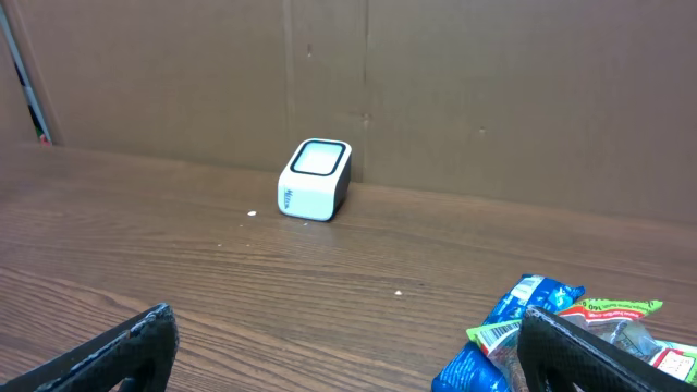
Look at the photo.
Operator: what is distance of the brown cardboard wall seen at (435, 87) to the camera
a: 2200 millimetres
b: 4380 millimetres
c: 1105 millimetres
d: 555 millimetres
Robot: d
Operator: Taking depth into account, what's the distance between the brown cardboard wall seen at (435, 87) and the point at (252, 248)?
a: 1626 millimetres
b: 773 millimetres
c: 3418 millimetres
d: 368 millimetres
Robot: d
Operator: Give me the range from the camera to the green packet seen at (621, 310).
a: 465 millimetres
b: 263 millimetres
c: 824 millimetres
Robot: b
